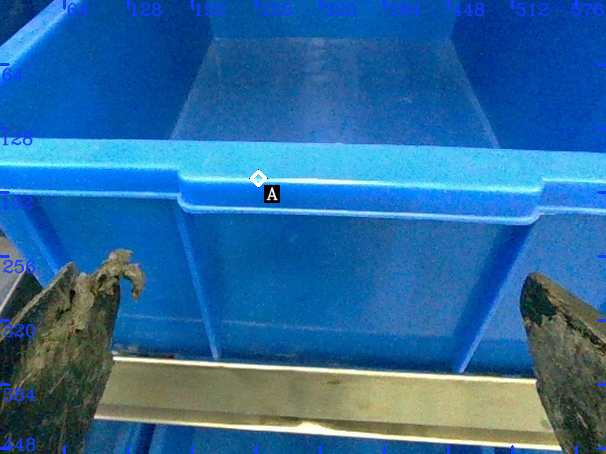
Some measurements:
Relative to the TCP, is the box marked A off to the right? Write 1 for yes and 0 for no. 0
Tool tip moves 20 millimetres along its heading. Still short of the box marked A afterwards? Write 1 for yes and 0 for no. 1
